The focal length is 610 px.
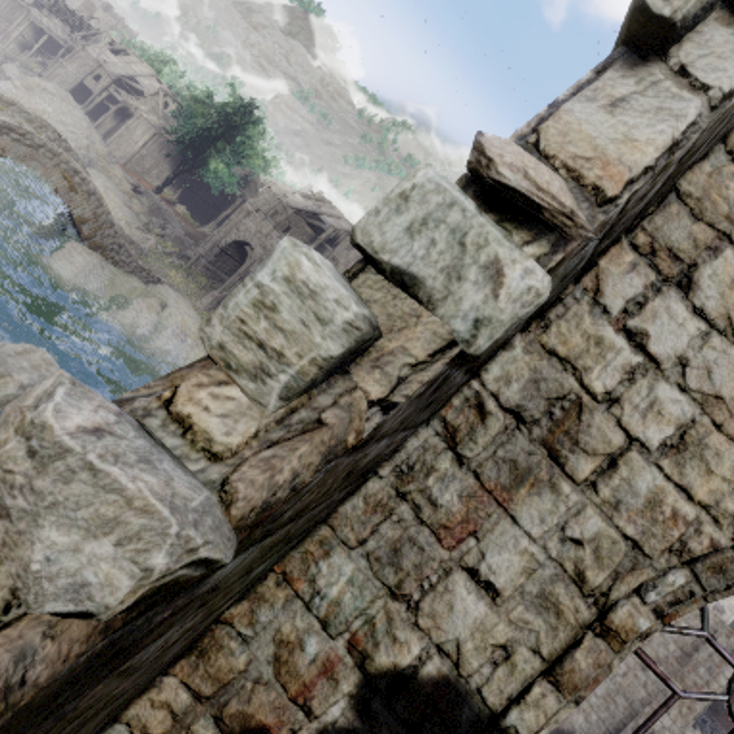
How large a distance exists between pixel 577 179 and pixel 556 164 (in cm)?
9

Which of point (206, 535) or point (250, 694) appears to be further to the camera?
point (250, 694)

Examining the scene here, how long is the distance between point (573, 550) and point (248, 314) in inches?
106

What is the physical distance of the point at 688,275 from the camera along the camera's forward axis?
3.43m

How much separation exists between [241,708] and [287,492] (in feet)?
9.49

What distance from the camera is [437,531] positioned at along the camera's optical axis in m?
3.70

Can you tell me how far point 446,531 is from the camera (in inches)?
145

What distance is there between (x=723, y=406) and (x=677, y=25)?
2294mm

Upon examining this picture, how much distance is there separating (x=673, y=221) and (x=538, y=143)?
76.4 inches

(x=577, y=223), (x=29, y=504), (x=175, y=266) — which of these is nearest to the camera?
(x=29, y=504)

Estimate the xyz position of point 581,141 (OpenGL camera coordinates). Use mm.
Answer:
(742, 781, -1987)

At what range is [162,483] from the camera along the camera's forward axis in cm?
125

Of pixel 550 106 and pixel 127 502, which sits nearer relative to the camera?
pixel 127 502

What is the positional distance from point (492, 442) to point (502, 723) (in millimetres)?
1533

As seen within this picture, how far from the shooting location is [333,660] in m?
3.80

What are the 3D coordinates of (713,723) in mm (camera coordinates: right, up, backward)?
(25230, -25738, -43357)

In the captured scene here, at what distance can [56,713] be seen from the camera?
1.66 meters

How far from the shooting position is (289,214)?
182ft

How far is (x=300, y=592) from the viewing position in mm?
3861

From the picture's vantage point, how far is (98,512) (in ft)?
3.90

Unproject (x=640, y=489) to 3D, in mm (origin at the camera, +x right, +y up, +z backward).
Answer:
(1604, -709, -3452)

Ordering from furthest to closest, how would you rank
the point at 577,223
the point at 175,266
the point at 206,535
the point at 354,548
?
the point at 175,266 > the point at 354,548 > the point at 577,223 > the point at 206,535
